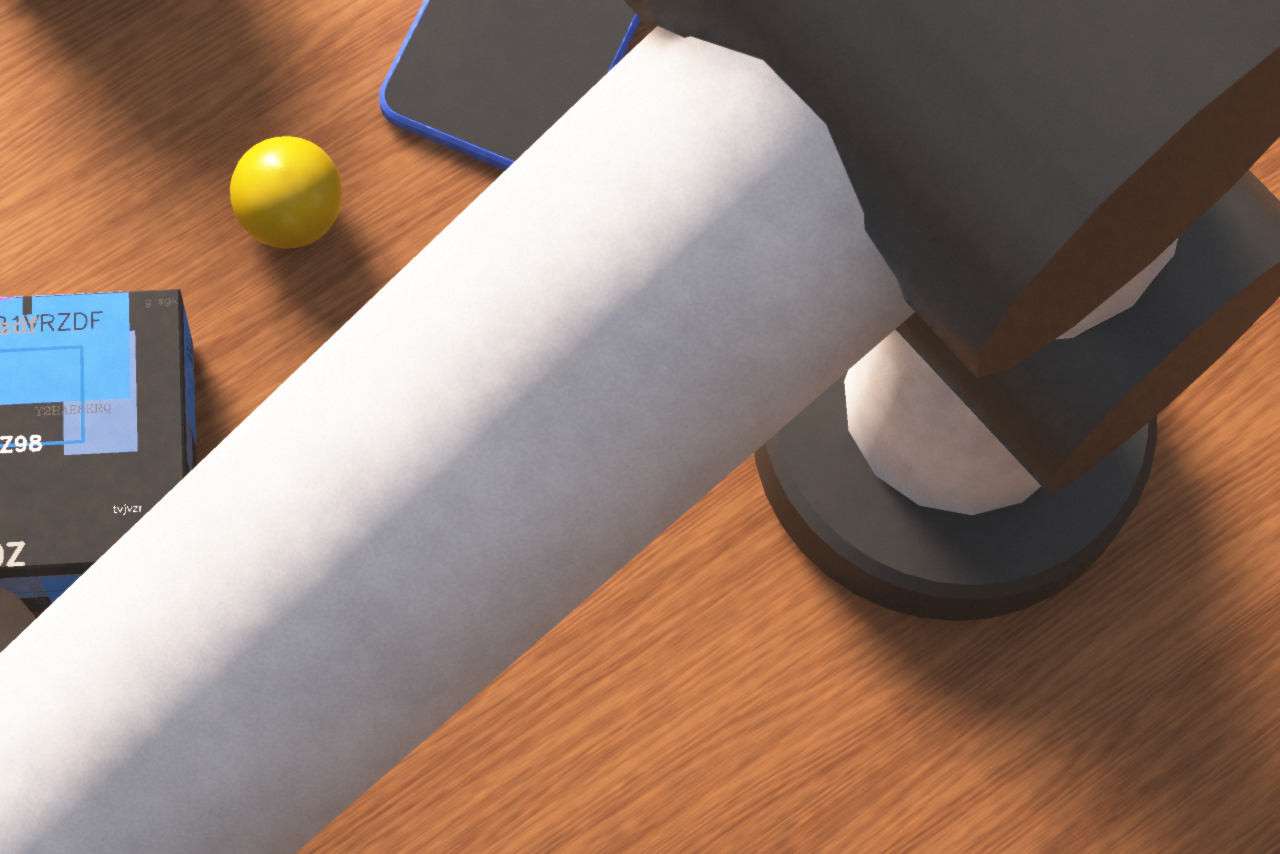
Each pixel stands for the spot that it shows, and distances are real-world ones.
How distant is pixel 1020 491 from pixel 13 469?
0.34m

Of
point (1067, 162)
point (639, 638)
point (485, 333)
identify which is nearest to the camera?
point (1067, 162)

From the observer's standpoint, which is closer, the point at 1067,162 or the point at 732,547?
the point at 1067,162

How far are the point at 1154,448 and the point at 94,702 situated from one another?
471 millimetres

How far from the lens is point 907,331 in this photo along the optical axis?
83.2cm

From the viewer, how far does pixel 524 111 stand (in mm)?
1034

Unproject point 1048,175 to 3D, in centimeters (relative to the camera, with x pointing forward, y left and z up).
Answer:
(52.3, -7.6, 4.7)

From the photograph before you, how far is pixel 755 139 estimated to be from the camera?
55.6 centimetres

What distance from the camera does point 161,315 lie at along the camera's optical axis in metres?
0.95

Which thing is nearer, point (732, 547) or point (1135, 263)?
point (1135, 263)

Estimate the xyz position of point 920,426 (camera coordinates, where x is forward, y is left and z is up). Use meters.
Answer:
(0.908, -0.090, 0.000)

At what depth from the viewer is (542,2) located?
105.0cm

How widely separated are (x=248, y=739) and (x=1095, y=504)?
1.416 ft

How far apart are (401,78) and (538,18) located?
2.23 inches

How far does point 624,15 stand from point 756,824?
1.004ft

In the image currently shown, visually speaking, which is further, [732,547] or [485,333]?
[732,547]

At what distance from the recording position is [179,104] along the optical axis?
1035mm

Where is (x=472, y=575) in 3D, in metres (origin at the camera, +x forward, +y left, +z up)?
(0.595, 0.035, -0.031)

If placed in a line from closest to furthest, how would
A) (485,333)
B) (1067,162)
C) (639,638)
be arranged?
1. (1067,162)
2. (485,333)
3. (639,638)

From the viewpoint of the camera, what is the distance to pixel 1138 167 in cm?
51.7

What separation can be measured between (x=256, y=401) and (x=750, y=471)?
177 mm

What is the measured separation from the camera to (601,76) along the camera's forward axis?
1041 millimetres

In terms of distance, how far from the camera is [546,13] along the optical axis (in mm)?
1048
